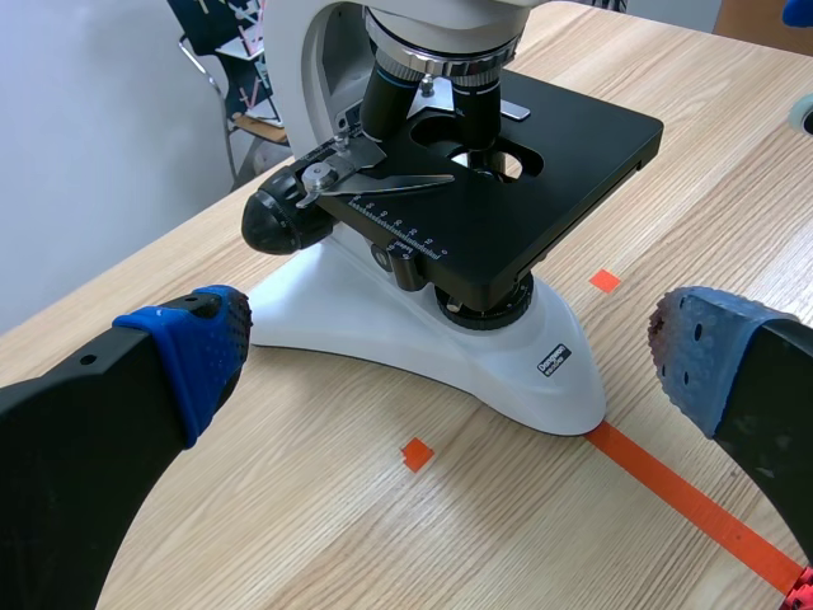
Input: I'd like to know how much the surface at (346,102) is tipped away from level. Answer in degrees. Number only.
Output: 76
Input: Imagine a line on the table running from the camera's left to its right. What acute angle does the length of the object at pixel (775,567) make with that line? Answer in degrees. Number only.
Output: 49
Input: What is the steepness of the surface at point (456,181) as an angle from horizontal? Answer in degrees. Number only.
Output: 2
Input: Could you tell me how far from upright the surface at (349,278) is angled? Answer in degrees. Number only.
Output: 64
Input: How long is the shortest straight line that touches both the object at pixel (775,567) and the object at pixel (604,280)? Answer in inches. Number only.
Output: 4.8
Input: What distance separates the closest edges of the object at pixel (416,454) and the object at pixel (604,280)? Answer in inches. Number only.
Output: 7.7
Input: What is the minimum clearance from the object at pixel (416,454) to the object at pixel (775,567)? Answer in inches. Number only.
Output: 4.2
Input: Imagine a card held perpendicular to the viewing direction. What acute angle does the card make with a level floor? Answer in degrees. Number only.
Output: 40
